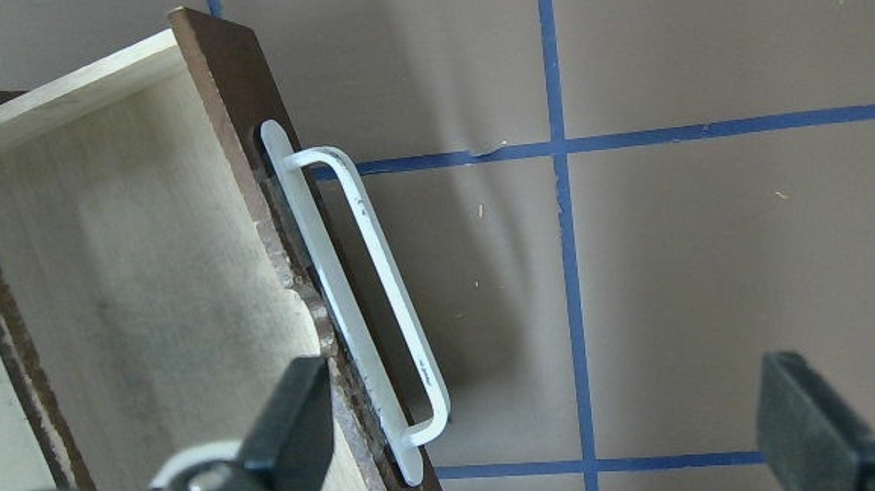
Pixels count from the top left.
What is the vertical displacement of the handle seen at column 405, row 437 from the gripper axis in the gripper's own frame? Roughly is fine.
124 millimeters down.
How far forward of the tool tip is the handle seen at column 405, row 437, along the tool axis? Roughly is fine.
183 millimeters.
Checking alignment with the handle seen at column 405, row 437: does the arm go left or right?
Left.
